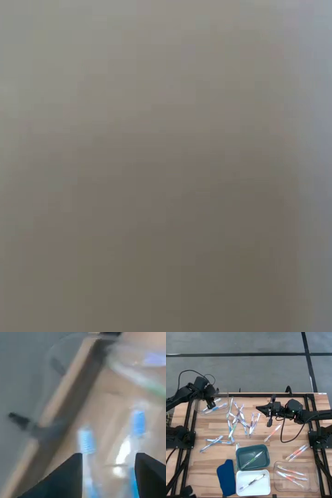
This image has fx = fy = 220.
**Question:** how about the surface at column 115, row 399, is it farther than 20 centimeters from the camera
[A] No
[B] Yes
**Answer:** [B]

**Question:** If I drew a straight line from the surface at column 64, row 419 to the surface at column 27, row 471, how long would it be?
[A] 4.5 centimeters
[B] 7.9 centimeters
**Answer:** [B]

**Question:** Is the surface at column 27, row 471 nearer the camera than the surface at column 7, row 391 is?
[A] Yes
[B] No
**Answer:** [A]

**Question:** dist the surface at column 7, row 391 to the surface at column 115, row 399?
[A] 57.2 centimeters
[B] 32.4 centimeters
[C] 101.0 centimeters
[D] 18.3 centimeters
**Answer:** [C]

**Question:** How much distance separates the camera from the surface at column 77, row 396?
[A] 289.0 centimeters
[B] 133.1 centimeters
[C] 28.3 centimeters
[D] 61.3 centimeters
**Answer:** [C]

